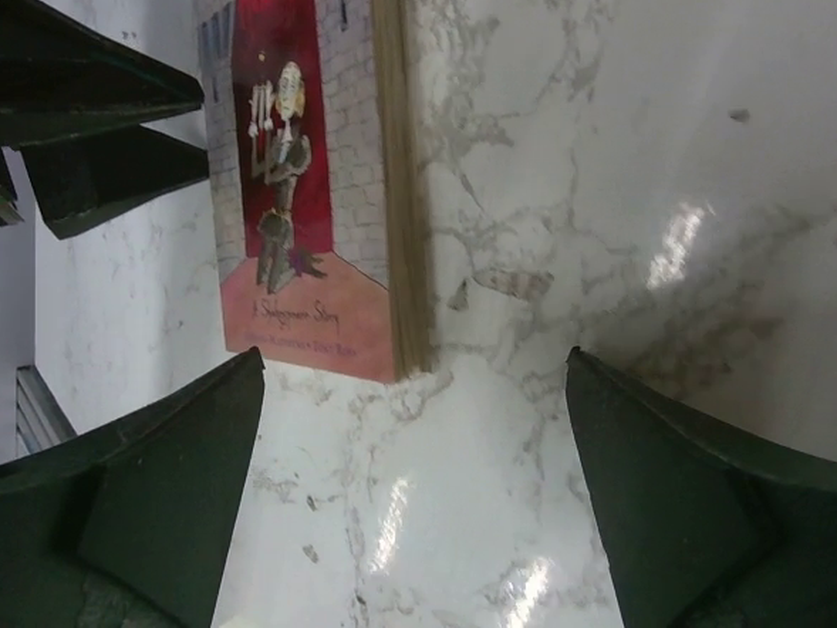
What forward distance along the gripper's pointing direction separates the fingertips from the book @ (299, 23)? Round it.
0.12 metres.

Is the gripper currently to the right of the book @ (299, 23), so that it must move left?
yep

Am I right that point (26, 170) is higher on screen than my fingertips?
Yep.

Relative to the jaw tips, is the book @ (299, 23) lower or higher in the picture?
Higher.

